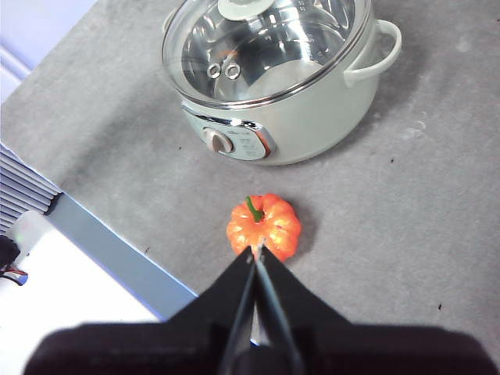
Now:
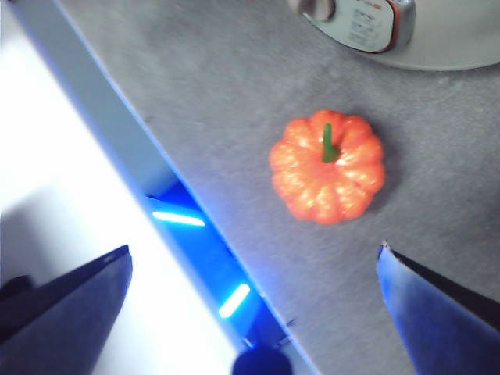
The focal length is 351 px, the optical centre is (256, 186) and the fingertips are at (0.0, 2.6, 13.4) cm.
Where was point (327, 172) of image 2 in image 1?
[260, 227]
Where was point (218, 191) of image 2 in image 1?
[203, 278]
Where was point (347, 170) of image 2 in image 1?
[270, 221]
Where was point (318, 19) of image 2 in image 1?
[227, 152]
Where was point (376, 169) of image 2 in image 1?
[287, 215]
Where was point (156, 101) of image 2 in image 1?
[150, 237]
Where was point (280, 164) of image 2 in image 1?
[232, 233]
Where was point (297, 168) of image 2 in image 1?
[242, 231]
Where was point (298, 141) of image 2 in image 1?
[238, 216]
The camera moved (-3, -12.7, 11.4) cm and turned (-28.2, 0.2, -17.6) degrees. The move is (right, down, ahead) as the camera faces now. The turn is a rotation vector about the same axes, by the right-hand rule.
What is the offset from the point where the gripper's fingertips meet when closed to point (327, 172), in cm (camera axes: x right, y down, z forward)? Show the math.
Same point in image 1: (260, 227)
Lens distortion: small
With the camera's turn undone = (260, 227) rotated by (28.2, -0.2, 17.6) degrees = (274, 49)
Parallax in y = 49 - 172 = -123 px
Pixels from centre = 49 - 186 = -137 px
Depth = (focal length * move down - pixels from centre * move ahead) / parallax = (351 * (-12.7) - (-137) * 11.4) / (-123) = (-4457.7 - (-1561.8)) / (-123) = -2895.9 / (-123) = 23.5 cm
Right of the camera = (x - centre x) * depth / focal length = (327 - 256) * 23.5 / 351 = 4.8 cm
Down from the camera = (y - centre y) * depth / focal length = (172 - 186) * 23.5 / 351 = -0.9 cm
Offset = (right, down, depth) - fingertips = (4.8, -0.9, 23.5) - (0.0, 2.6, 13.4) = (4.8, -3.5, 10.1) cm
If I closed now, would that point be between the fingertips? no
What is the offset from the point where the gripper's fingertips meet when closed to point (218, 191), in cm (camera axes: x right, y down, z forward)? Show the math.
Same point in image 1: (203, 278)
Lens distortion: small
With the camera's turn undone = (203, 278) rotated by (28.2, -0.2, 17.6) degrees = (203, 83)
Parallax in y = 83 - 191 = -108 px
Pixels from centre = 83 - 186 = -103 px
Depth = (focal length * move down - pixels from centre * move ahead) / parallax = (351 * (-12.7) - (-103) * 11.4) / (-108) = (-4457.7 - (-1174.2)) / (-108) = -3283.5 / (-108) = 30.4 cm
Right of the camera = (x - centre x) * depth / focal length = (218 - 256) * 30.4 / 351 = -3.3 cm
Down from the camera = (y - centre y) * depth / focal length = (191 - 186) * 30.4 / 351 = 0.4 cm
Offset = (right, down, depth) - fingertips = (-3.3, 0.4, 30.4) - (0.0, 2.6, 13.4) = (-3.3, -2.2, 17.0) cm
If I closed now, would that point be between the fingertips? no
